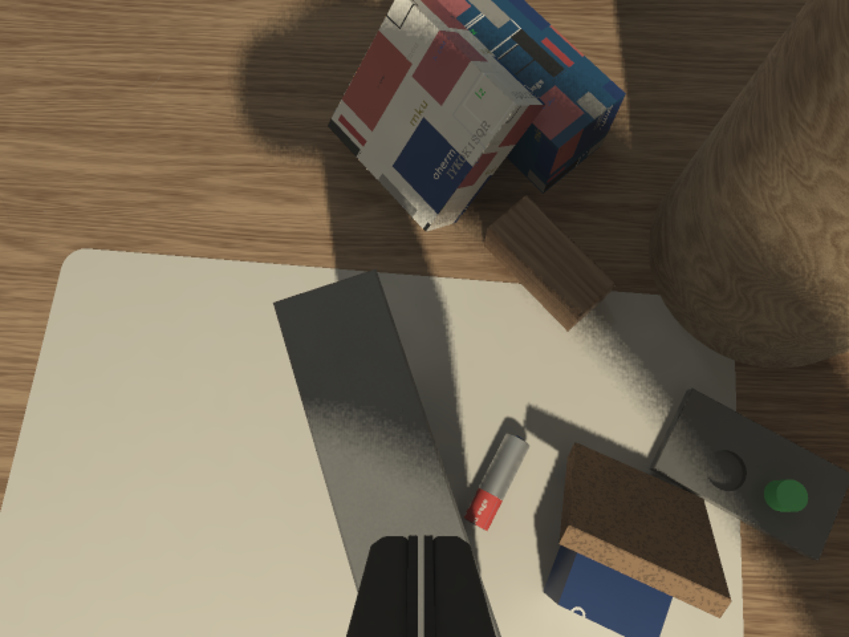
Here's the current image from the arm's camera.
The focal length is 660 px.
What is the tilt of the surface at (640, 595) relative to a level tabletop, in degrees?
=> 0
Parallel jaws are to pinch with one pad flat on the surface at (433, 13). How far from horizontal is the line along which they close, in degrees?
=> 47
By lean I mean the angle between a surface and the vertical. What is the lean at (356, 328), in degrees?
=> 90
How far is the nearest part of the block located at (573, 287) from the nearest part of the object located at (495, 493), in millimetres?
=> 67
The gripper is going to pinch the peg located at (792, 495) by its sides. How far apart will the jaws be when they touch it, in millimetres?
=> 16
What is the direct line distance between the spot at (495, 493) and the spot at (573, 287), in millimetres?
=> 116
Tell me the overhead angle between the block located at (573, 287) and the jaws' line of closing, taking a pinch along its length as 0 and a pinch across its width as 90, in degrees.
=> 49
